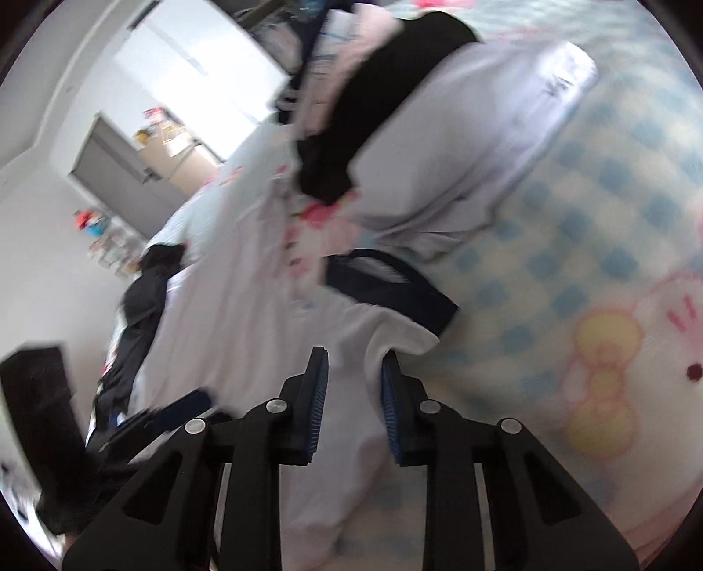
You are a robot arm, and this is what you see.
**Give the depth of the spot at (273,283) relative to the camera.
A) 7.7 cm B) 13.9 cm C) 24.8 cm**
C)

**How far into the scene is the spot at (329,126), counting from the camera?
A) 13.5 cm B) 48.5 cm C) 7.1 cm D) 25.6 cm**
D)

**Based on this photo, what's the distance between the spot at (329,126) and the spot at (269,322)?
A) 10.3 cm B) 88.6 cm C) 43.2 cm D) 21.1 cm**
D)

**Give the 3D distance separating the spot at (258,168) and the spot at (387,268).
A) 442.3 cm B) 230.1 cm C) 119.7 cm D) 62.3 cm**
D)

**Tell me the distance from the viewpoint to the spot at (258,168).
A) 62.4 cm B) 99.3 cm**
A)

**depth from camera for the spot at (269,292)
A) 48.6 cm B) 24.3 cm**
B)

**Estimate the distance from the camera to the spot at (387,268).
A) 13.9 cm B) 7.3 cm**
A)

